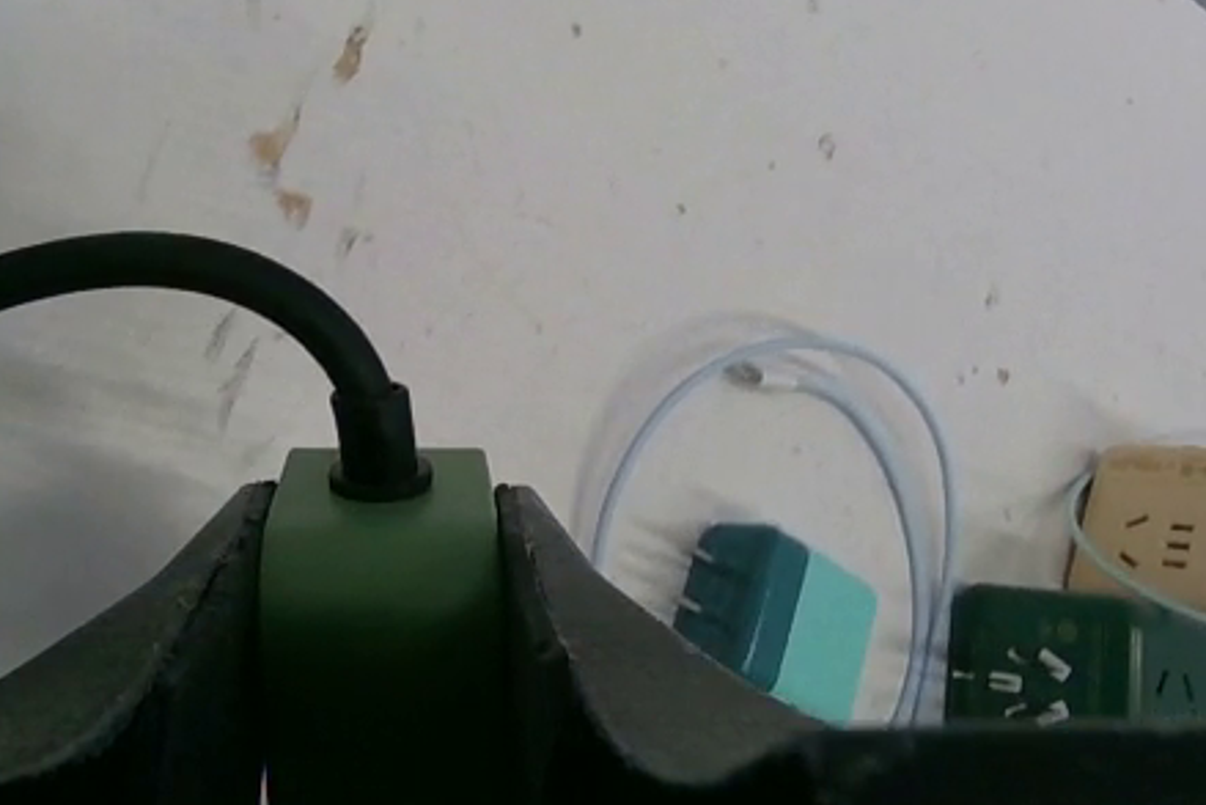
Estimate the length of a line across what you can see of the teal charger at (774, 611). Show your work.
True size ≈ 5.1 cm
Opposite edges: (691, 563), (862, 662)
Apparent size = √((862 − 691)² + (662 − 563)²) = 198 px
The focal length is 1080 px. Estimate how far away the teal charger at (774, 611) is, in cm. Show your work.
Distance from the camera = focal length × true size ÷ apparent size = 1080 × 5.1 ÷ 198 = 27.8 cm
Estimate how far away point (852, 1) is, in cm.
34.6
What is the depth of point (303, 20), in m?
0.24
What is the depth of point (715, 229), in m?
0.30
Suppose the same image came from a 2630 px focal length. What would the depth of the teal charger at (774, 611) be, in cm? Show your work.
Distance from the camera = focal length × true size ÷ apparent size = 2630 × 5.1 ÷ 198 = 67.7 cm
